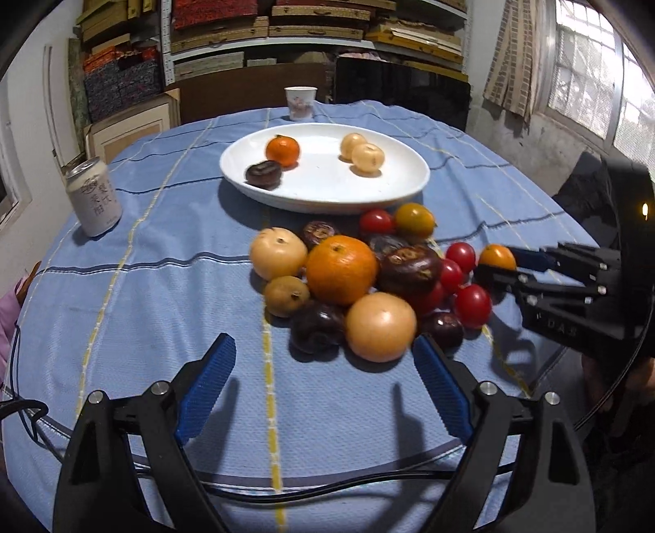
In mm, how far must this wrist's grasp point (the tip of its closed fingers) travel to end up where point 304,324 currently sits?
13

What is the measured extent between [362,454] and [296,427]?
3.8cm

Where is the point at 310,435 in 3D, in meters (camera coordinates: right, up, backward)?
(-0.007, -0.086, -0.112)

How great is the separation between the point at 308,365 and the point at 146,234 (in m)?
0.217

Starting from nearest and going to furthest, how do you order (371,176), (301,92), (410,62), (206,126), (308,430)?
(308,430)
(371,176)
(301,92)
(206,126)
(410,62)

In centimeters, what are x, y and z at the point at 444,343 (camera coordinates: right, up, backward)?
(7.1, -4.3, -13.3)

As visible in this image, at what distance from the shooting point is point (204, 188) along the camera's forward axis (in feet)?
0.937

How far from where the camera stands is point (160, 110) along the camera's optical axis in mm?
918

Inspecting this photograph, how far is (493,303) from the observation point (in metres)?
0.174

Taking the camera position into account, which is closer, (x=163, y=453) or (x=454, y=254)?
(x=163, y=453)

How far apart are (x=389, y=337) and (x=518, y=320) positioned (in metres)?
0.129

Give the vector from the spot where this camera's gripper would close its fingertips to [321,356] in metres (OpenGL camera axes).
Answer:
(-0.002, -0.017, -0.016)

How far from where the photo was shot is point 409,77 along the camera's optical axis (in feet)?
3.646

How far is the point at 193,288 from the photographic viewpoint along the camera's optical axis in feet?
0.577

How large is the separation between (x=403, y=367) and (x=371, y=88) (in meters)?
1.484

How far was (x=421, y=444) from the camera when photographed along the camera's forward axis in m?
0.106

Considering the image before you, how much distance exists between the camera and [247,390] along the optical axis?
129 mm

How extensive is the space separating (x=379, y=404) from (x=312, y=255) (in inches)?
3.94

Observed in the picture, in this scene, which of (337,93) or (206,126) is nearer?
(206,126)

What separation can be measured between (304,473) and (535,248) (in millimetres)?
335

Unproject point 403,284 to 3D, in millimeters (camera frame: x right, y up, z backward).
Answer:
(46, -8, -142)

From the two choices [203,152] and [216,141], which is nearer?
[203,152]

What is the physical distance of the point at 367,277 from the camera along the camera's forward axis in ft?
0.500

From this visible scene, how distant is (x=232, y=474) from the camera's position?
3.58 inches

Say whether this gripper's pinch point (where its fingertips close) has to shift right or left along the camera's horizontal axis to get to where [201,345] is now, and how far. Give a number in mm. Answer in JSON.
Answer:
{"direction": "left", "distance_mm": 79}

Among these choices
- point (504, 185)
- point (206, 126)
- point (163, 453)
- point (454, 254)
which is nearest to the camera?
point (163, 453)

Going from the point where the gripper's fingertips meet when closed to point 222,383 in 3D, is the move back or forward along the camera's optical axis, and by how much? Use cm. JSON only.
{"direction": "back", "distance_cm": 3.7}
